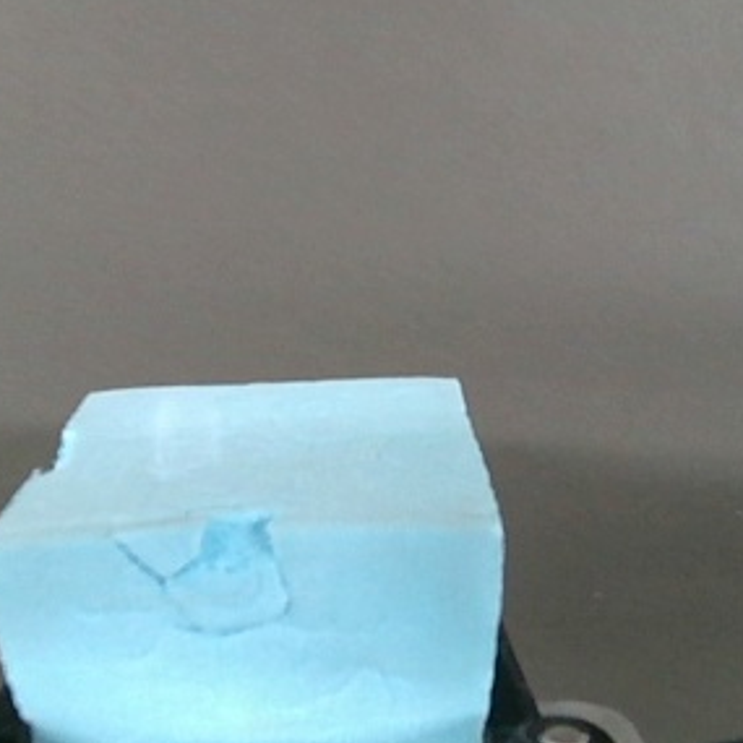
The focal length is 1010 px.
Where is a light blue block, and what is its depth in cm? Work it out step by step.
Position in the image: (241, 595)
Endpoints: (1, 653), (494, 653)
Size in pixels = 494 - 1 = 493 px
True size ≈ 5.8 cm
Depth = focal length * true size / size in pixels = 1010 * 5.8 / 493 = 11.9 cm
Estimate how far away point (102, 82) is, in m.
0.307
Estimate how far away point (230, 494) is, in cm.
12.3
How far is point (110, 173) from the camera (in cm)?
31.0
